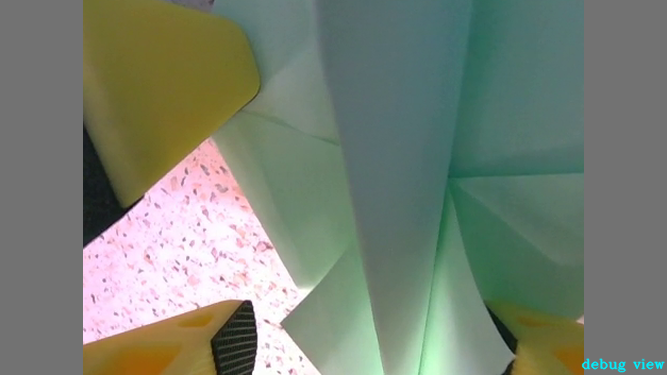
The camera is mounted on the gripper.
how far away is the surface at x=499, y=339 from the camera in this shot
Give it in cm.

7.2 cm

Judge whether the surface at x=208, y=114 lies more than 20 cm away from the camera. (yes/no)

no

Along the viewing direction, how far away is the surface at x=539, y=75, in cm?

8.0 cm

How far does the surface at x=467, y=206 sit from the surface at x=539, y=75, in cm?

3.2 cm

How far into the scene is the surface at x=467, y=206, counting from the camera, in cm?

9.5 cm

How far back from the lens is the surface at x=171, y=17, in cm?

7.1 cm

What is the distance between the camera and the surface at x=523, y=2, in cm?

7.6 cm

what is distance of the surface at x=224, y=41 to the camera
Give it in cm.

8.3 cm

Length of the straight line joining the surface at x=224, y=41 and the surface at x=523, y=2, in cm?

5.9 cm

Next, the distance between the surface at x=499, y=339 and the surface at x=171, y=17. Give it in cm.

7.9 cm

